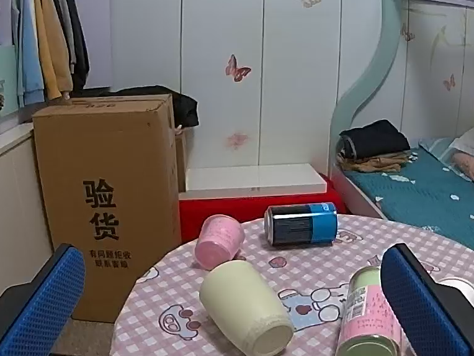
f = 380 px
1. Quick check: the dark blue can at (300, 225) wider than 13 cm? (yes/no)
no
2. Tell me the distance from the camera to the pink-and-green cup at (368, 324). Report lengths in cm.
Estimated at 32.4 cm.
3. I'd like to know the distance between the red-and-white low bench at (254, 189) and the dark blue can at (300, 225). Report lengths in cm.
~107.4 cm
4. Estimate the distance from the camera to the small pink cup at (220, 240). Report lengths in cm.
I'd estimate 53.1 cm.
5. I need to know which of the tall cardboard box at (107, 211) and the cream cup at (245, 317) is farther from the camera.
I think the tall cardboard box.
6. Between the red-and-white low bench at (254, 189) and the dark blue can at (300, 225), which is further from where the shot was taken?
That's the red-and-white low bench.
